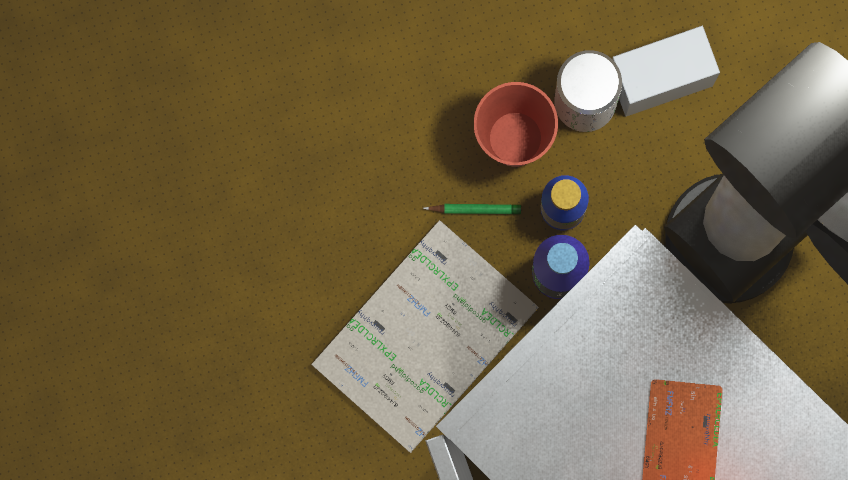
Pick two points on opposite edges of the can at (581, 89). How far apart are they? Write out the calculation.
True size ≈ 6.5 cm
Edges: (556, 83), (618, 98)
Apparent size = √((618 - 556)² + (98 - 83)²) = 64 px
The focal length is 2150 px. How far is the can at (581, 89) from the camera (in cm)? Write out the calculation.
Distance = focal length · true size / apparent size = 2150 · 6.5 / 64 = 218.4 cm
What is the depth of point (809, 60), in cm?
161.7
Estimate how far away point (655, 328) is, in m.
1.631
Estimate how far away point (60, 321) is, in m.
2.296
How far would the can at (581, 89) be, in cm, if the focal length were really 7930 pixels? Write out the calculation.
Distance = focal length · true size / apparent size = 7930 · 6.5 / 64 = 805.4 cm
